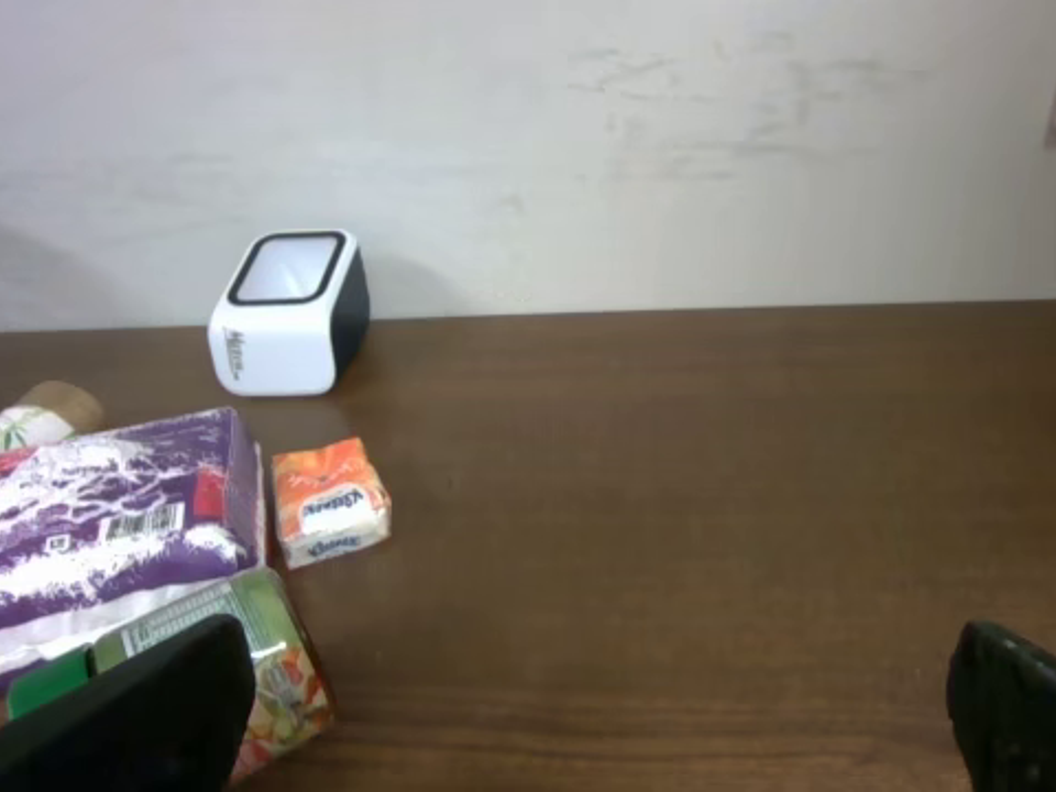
- Width of the orange pack greater than 70 mm? (yes/no)
- no
- Need depth of the orange pack from the camera. [mm] Roughly is fine. Tell me briefly.
- It's about 369 mm away.
